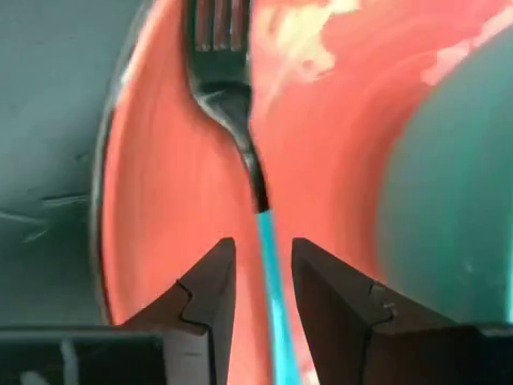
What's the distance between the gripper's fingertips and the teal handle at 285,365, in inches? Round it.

2 in

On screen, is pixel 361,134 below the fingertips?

No

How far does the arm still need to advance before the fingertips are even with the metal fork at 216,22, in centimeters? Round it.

2 cm

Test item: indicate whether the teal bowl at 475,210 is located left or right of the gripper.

Right

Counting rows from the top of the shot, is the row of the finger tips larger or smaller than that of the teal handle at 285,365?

Smaller

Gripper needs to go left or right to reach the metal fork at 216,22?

Left

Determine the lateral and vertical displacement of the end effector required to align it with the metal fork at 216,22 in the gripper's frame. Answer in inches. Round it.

Left: 1 in, up: 3 in

